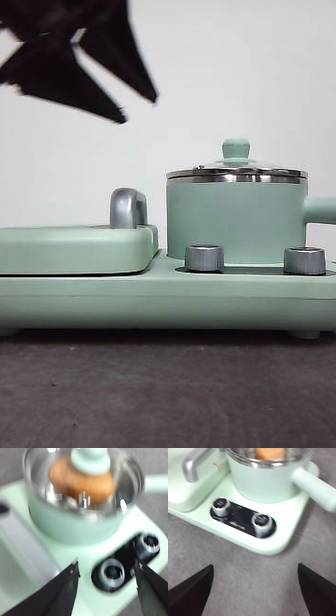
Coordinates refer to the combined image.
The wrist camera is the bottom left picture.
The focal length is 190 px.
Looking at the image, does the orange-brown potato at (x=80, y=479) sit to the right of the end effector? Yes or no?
No

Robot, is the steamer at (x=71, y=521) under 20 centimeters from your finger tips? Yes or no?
Yes

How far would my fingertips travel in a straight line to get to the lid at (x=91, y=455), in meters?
About 0.146 meters

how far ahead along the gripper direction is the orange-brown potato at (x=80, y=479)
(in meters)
About 0.148 meters

